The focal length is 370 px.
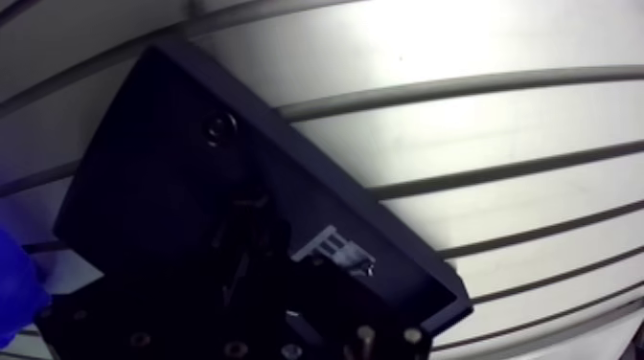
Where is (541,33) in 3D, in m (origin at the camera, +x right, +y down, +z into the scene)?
(0.107, -0.075, 0.141)

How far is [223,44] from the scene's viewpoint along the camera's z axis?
0.485 ft

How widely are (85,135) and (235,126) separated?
0.088 metres

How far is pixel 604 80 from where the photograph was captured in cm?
15.2

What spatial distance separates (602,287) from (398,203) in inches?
8.45

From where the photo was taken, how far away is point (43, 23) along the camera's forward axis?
0.442ft

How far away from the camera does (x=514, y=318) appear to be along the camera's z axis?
242mm

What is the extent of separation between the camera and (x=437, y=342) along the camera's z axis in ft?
0.827

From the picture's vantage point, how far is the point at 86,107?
16.0 centimetres

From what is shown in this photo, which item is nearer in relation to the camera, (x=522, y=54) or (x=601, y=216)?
(x=522, y=54)

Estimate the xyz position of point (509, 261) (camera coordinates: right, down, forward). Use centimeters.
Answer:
(12.4, 4.7, 21.2)

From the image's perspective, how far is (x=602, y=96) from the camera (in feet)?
0.507

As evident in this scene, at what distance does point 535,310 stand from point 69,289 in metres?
0.363

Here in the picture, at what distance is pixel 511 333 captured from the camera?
254 mm

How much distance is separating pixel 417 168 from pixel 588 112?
0.107 m

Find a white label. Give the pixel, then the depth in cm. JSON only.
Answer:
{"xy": [331, 247], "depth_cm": 19.3}

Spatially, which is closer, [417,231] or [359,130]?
[359,130]
